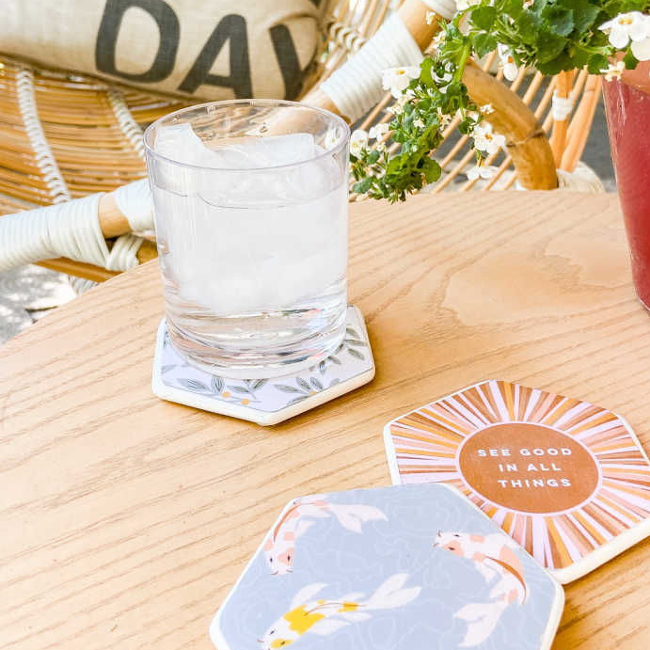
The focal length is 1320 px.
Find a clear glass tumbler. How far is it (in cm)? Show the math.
Pixel: (251, 231)
Opposite edges: (241, 101), (263, 374)
Size in the image = √((263 − 241)² + (374 − 101)²) = 274 px
Physical size ≈ 11.3 cm
Depth = focal length × physical size / size in the image = 1320 × 11.3 / 274 = 54.4 cm
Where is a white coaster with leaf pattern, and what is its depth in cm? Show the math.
Pixel: (265, 390)
Opposite edges: (152, 390), (372, 371)
Size in the image = √((372 − 152)² + (390 − 371)²) = 221 px
Physical size ≈ 9.1 cm
Depth = focal length × physical size / size in the image = 1320 × 9.1 / 221 = 54.4 cm
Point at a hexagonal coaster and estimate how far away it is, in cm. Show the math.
Pixel: (389, 630)
Opposite edges: (211, 635), (557, 623)
Size in the image = √((557 − 211)² + (635 − 623)²) = 346 px
Physical size ≈ 11.2 cm
Depth = focal length × physical size / size in the image = 1320 × 11.2 / 346 = 42.7 cm
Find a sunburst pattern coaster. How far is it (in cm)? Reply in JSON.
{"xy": [537, 471], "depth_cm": 50.0}
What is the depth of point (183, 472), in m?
0.505
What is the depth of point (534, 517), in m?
0.477
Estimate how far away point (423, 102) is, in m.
0.592
